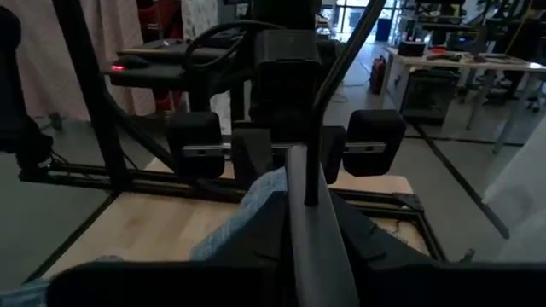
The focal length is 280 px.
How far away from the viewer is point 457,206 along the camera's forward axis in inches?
74.16

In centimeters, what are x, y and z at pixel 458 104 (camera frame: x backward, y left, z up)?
(-373.2, -250.1, 68.2)

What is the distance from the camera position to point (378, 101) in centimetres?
371.3

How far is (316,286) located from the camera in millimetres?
64

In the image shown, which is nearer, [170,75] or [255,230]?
[255,230]

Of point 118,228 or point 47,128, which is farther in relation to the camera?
point 47,128

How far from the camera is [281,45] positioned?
0.213 metres

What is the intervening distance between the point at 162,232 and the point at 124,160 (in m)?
0.222

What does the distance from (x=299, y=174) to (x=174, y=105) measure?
2.533 m

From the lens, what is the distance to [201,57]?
910 mm

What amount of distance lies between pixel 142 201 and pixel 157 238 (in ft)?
0.472

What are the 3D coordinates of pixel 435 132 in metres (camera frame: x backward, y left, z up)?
(-2.933, -1.713, 0.233)

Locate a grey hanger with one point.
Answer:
(317, 243)

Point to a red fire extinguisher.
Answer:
(377, 75)

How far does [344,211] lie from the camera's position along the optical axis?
0.084m

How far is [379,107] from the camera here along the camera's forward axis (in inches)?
138.03

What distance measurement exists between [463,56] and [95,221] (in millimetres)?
2984

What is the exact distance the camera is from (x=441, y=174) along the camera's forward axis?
2.238 meters

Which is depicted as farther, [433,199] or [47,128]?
[47,128]
